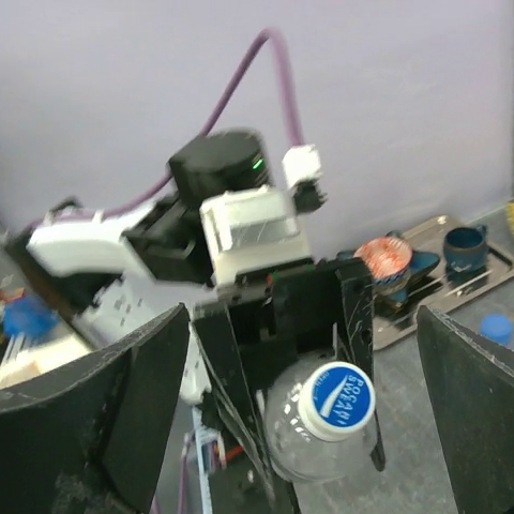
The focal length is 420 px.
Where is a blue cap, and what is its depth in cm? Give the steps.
Location: (495, 327)
Endpoints: (481, 321), (512, 334)
Apparent size = sqrt((512 - 481)**2 + (334 - 321)**2) = 34 px
Real size ~ 3.4 cm
Distance = focal length * real size / apparent size = 420 * 3.4 / 34 = 42.0 cm
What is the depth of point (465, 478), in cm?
10.5
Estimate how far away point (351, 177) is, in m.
0.858
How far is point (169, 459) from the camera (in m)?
0.686
